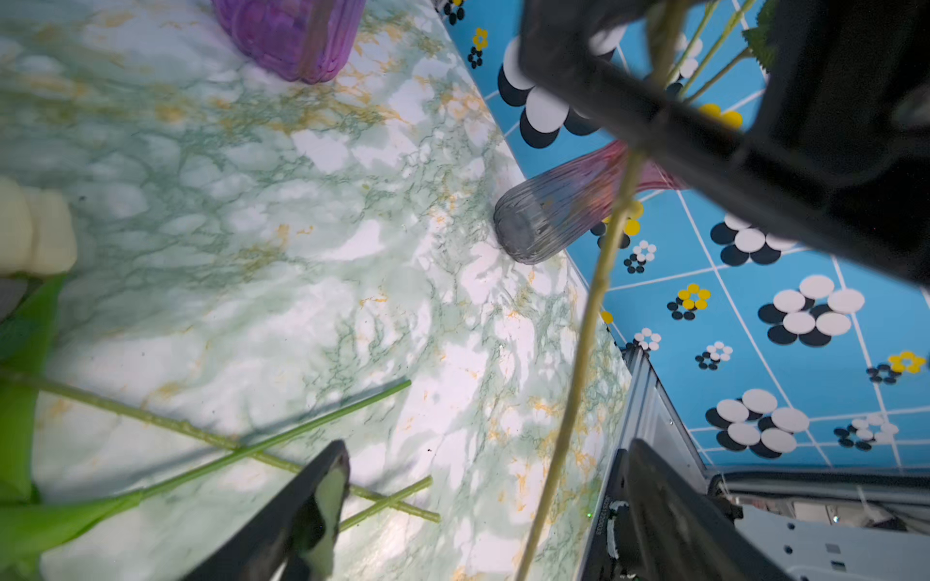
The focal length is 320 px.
Input: Horizontally speaking, is the pink-grey vase seen at (295,35) right of the tool tip? Answer yes or no.
Output: no
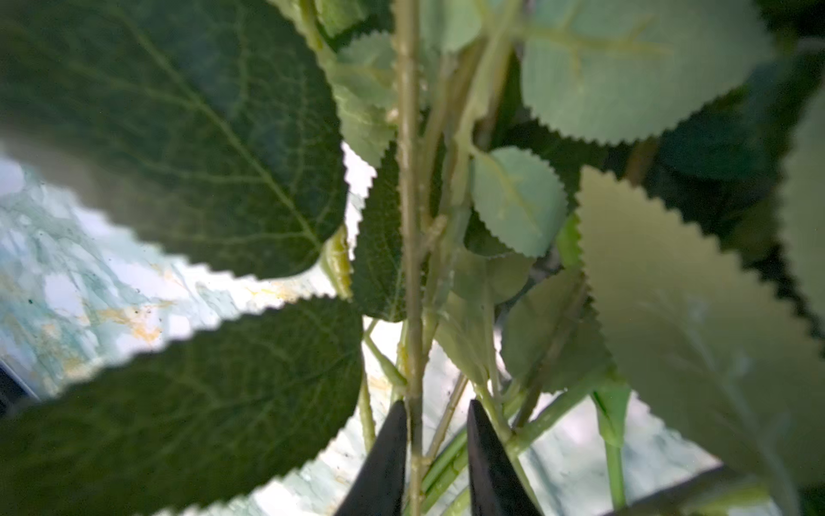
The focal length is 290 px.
Input: Horizontally speaking, is the green stem seen at (614,452) right of the tool tip? Answer yes or no.
Output: yes
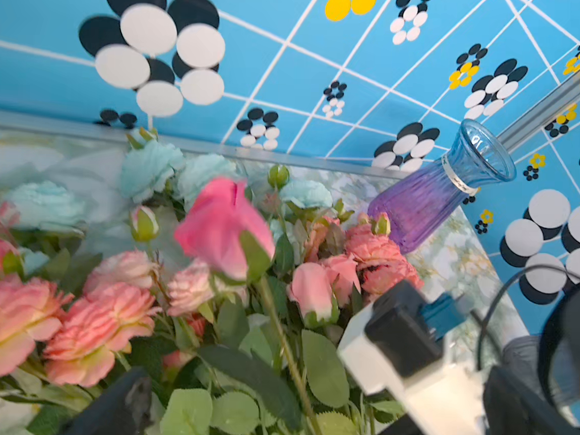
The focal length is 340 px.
Input: Horizontally speaking, is the pale blue flower seen at (150,164) right of the tool tip? Answer yes or no.
Output: no
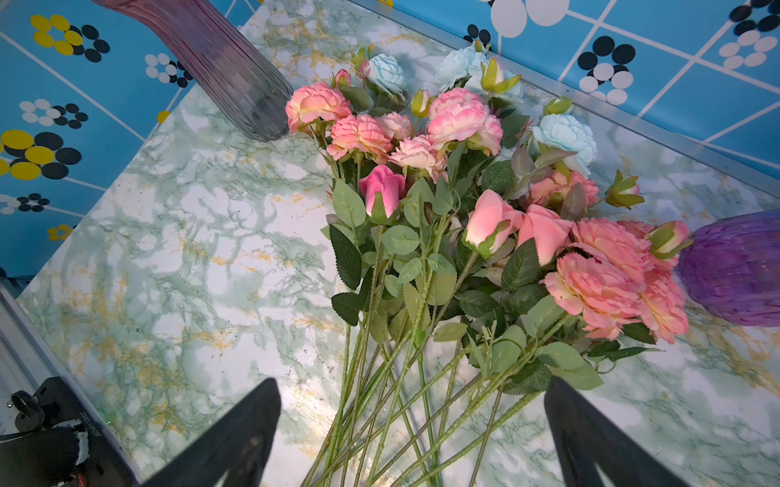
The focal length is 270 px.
Input: Horizontally speaking, is the pale blue flower seen at (559,130) right of the tool tip? Answer yes or no.
Output: yes
